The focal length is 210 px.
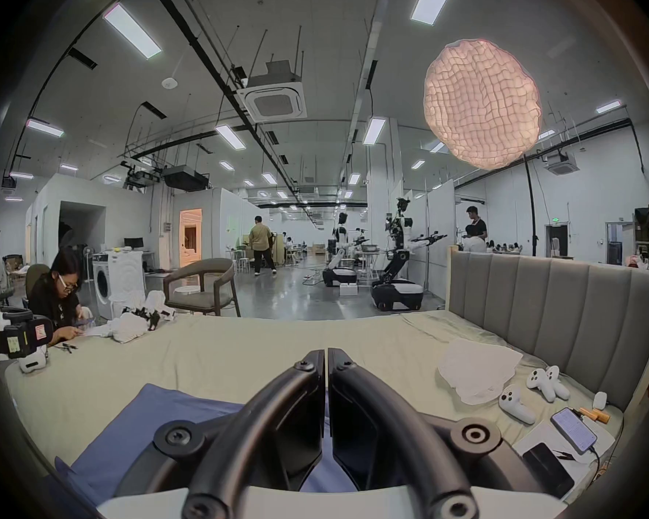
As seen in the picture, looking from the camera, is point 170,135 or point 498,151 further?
point 170,135

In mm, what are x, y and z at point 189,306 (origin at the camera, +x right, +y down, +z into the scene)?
(-1022, 349, 1346)

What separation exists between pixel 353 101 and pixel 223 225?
5682mm

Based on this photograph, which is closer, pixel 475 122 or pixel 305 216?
pixel 475 122

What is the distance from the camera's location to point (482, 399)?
0.339 meters

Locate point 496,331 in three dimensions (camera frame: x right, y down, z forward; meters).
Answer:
(0.726, 0.304, 0.645)

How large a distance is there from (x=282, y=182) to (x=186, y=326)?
8065mm

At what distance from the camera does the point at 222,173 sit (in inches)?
274.69

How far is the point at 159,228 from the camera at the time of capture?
578.8 cm

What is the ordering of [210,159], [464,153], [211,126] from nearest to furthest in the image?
1. [464,153]
2. [211,126]
3. [210,159]

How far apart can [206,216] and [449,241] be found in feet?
23.916

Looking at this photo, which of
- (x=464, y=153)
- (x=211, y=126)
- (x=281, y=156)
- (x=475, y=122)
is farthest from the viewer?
(x=281, y=156)

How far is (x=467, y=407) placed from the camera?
1.122 feet

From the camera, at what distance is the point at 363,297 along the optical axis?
3311mm

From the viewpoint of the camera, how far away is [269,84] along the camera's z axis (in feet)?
7.619

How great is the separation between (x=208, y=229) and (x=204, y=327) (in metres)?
6.856

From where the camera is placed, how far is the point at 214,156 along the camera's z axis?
253.97 inches

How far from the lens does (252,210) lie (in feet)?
25.784

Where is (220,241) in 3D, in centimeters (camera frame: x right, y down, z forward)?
(-355.7, -62.6, 653.9)

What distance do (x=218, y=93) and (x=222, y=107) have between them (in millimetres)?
423

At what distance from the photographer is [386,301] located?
253.9 cm

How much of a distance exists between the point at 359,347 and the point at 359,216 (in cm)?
755.4

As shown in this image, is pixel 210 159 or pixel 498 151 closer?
pixel 498 151
